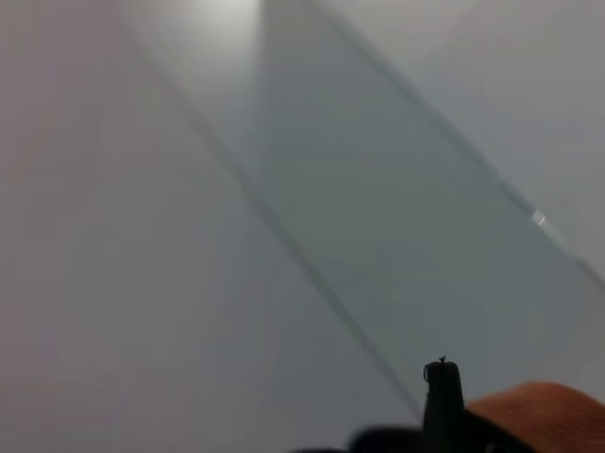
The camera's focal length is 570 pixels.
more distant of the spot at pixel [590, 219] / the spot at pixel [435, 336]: the spot at pixel [590, 219]
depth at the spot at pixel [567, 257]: 0.798 meters
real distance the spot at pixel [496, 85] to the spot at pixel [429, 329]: 0.374 meters
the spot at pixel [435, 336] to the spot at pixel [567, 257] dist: 0.271 meters
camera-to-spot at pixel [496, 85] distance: 0.811 meters
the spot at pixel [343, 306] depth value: 0.640 meters
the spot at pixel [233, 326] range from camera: 0.589 meters
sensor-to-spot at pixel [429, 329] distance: 0.658 meters
